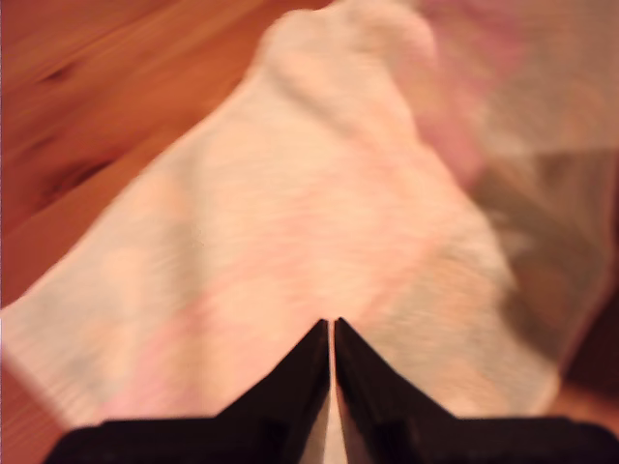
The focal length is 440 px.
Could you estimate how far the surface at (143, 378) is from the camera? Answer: 211 millimeters
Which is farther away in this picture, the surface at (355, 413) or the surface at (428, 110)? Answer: the surface at (428, 110)
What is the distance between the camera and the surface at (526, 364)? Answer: 213 millimeters
